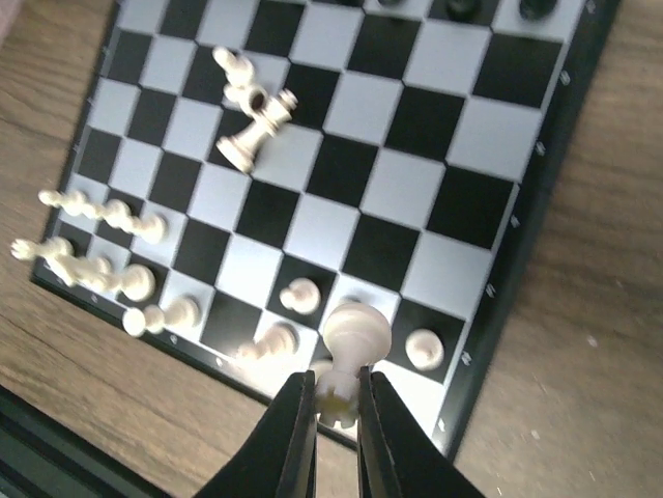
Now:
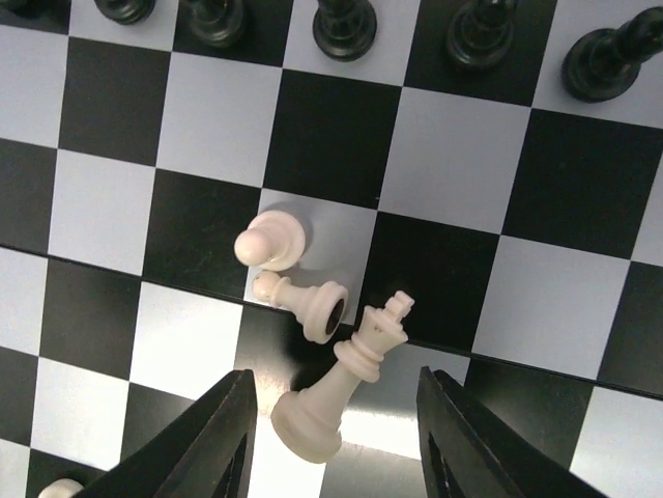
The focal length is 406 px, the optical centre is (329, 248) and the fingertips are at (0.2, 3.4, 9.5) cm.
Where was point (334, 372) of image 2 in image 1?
[253, 129]
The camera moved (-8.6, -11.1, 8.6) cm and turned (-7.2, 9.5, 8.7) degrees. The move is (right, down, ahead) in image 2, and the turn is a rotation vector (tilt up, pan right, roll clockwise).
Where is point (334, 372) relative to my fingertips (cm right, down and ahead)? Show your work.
Same point in image 1: (253, 129)
Lens distortion: small
Without the rotation = (253, 129) rotated by (7.2, -9.5, -8.7) degrees = (152, 83)
Disparity in y = 83 - 372 = -289 px
Pixels from centre = 83 - 248 = -165 px
Depth = (focal length · move down - pixels from centre · move ahead) / disparity = (406 · (-11.1) - (-165) · 8.6) / (-289) = (-4506.6 - (-1419)) / (-289) = -3087.6 / (-289) = 10.7 cm
Right of the camera = (x - centre x) · depth / focal length = (334 - 329) · 10.7 / 406 = 0.1 cm
Down from the camera = (y - centre y) · depth / focal length = (372 - 248) · 10.7 / 406 = 3.3 cm
From the fingertips = (right, down, depth) - fingertips = (0.1, 3.3, 10.7) - (0.2, 3.4, 9.5) = (-0.1, -0.1, 1.2) cm
Between the fingers? maybe
